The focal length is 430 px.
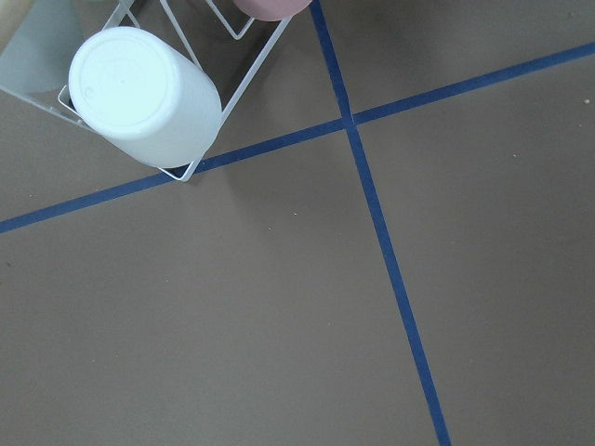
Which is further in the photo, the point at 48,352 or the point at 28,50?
the point at 48,352

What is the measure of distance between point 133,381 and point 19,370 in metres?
0.11

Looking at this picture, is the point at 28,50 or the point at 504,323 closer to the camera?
the point at 28,50

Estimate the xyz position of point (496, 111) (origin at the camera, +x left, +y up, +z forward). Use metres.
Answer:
(-0.170, 0.098, 0.370)

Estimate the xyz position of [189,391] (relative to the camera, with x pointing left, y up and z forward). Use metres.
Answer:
(0.096, -0.147, 0.383)

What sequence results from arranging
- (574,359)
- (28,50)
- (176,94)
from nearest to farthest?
(176,94), (28,50), (574,359)

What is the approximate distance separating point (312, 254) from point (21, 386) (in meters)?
0.29

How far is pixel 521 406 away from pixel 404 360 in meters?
0.11

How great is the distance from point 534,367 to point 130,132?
366 millimetres

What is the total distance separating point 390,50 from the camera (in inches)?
14.72

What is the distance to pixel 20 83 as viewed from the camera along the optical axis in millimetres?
272

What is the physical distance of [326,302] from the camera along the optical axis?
0.38m

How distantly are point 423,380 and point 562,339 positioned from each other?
0.12 metres

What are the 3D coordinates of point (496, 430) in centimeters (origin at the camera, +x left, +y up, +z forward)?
(-17.2, -17.7, 37.2)

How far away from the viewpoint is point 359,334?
0.38 meters

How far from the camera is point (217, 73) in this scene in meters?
0.38

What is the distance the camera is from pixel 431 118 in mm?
373

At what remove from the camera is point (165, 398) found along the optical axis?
1.260ft

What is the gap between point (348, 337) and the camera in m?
0.38

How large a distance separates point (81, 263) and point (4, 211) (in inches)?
3.37

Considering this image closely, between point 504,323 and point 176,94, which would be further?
point 504,323

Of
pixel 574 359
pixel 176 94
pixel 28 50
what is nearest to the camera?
pixel 176 94

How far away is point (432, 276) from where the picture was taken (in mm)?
374
